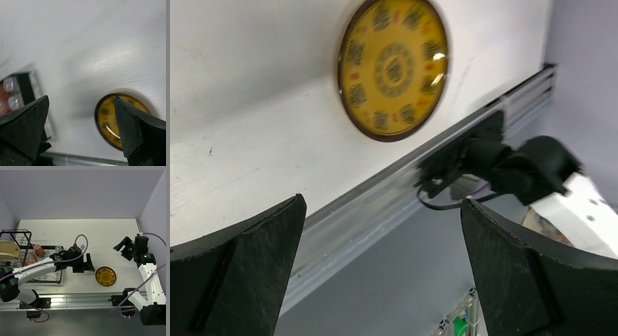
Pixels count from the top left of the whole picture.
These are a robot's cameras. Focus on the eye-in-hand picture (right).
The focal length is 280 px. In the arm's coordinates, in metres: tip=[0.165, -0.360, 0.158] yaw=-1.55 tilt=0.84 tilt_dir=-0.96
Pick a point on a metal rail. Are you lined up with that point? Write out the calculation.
Metal rail: pixel (380, 203)
Spot straight below the gripper: (279, 136)
Gap right in the picture ≈ 0.115 m
Gap up in the picture ≈ -0.120 m
Picture right, in the arm's axes = (cos(yaw), sin(yaw)) = (cos(-1.55), sin(-1.55)) = (0.021, -1.000)
Picture up, in the arm's axes = (-sin(yaw), cos(yaw)) = (1.000, 0.021)
Move = gap right * picture right + gap up * picture up = 0.115 * (0.021, -1.000) + (-0.120) * (1.000, 0.021) = (-0.118, -0.118) m
New position = tip + move = (0.165, -0.360) + (-0.118, -0.118) = (0.047, -0.478) m
Distance to move = sqrt((-0.118)^2 + (-0.118)^2) = 0.167 m
Lined up (within 0.02 m)? 0.167 >= 0.02, so no
